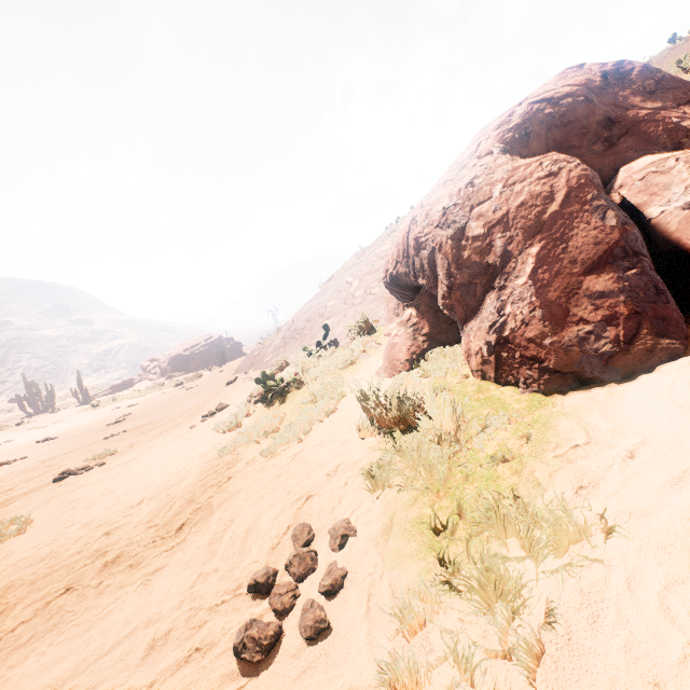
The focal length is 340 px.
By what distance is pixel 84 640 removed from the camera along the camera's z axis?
2.05 metres

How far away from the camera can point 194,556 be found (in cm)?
251

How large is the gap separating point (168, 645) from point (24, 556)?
284cm

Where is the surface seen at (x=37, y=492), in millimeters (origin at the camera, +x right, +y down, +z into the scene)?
(-5242, 2506, 5875)

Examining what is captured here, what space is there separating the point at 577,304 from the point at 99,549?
4.45 meters

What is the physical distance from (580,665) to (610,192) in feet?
10.8

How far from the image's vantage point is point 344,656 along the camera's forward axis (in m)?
1.39

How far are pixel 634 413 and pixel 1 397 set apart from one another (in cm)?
8868

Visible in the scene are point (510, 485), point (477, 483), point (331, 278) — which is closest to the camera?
point (510, 485)

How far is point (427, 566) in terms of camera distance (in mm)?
1601

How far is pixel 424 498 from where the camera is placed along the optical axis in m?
2.03

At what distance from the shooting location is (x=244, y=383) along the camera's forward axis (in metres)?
9.37

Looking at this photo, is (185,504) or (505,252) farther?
(185,504)

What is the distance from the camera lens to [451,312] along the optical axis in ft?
10.6

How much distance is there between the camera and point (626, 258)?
2295mm

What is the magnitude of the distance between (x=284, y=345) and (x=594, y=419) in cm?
881

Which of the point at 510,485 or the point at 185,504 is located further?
the point at 185,504

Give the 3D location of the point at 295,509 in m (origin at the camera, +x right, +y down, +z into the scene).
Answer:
(-0.35, 1.19, 2.50)

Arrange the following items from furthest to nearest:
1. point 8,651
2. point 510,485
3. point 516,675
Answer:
point 8,651 > point 510,485 > point 516,675

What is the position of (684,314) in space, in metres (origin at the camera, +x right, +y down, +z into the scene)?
(2.32, -0.21, 2.36)

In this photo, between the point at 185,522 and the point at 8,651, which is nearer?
the point at 8,651

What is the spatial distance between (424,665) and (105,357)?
90.3 m

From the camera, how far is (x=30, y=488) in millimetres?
6172
